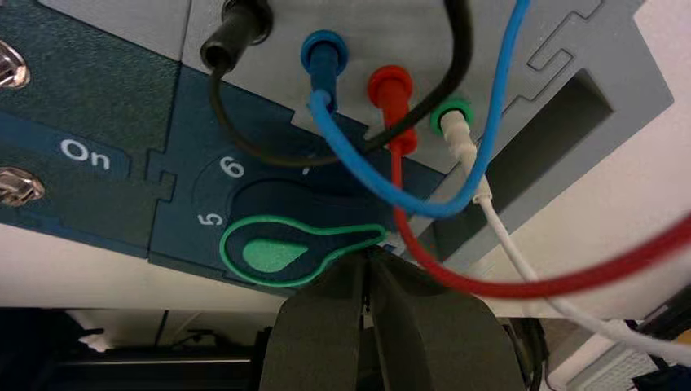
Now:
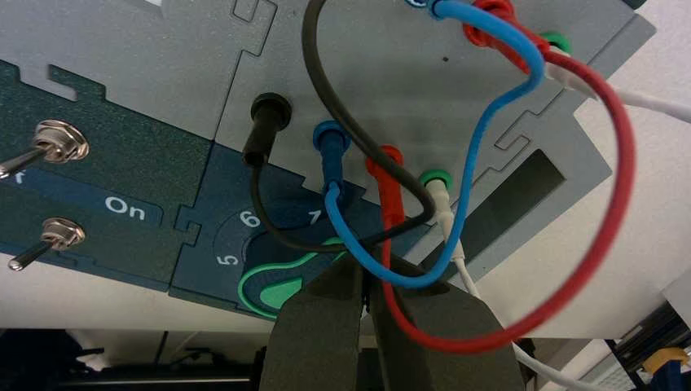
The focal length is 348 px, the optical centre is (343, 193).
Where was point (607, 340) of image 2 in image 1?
[627, 321]
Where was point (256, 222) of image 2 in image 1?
[239, 171]
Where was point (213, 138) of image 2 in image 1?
[179, 58]
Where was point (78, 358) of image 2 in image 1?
[80, 339]
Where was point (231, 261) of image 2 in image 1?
[215, 221]
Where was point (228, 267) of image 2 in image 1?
[212, 228]
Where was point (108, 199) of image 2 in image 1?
[64, 143]
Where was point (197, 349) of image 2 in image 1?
[199, 330]
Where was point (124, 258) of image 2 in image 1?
[93, 218]
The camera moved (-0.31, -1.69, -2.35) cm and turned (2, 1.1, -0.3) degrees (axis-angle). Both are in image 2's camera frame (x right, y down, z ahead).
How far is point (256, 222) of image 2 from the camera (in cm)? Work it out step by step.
Match in image 1: (239, 171)
Lens distortion: small
Corrected for the turn = (239, 171) rotated by (-2, -1.1, 0.3) degrees = (232, 183)
Shift in y = 183 - 222 = -39 px
Pixels from centre = 183 - 193 = -10 px
Depth = (focal length * move down - pixels from centre * move ahead) / shift = (348 * (-1.69) - (-10) * (-2.35)) / (-39) = (-588.12 - 23.5) / (-39) = -611.62 / (-39) = 15.7 cm
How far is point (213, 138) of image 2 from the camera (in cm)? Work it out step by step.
Match in image 1: (179, 58)
Lens distortion: small
Corrected for the turn = (179, 58) rotated by (-2, -1.1, 0.3) degrees = (174, 70)
Shift in y = 70 - 138 = -68 px
Pixels from centre = 70 - 193 = -123 px
Depth = (focal length * move down - pixels from centre * move ahead) / shift = (348 * (-1.69) - (-123) * (-2.35)) / (-68) = (-588.12 - 289.05) / (-68) = -877.17 / (-68) = 12.9 cm
